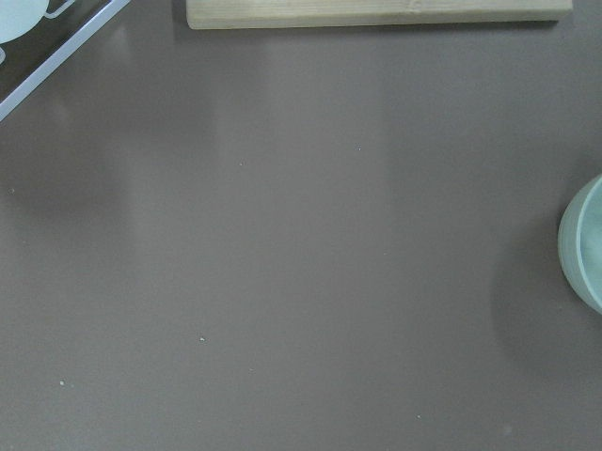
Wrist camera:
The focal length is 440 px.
### Could you estimate how far the spot at pixel column 598, row 410 is from the camera?
14.7 inches

### 8.9 inches: is the spot at pixel column 89, row 210 farther than that from the camera? (Y/N)
Y

### How far is the spot at pixel column 391, row 69 from where the picture was taken?
14.6 inches

